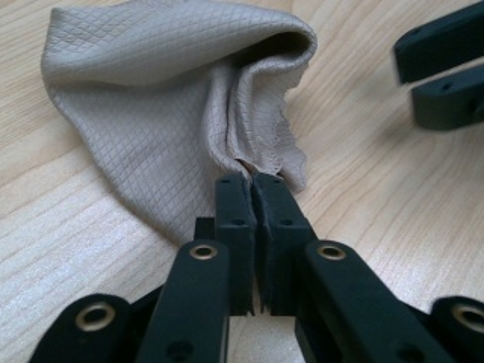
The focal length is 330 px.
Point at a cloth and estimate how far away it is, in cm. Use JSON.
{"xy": [171, 71], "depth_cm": 11.5}
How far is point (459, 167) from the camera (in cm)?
16.5
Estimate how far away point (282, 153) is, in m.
0.134
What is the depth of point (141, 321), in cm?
6.3
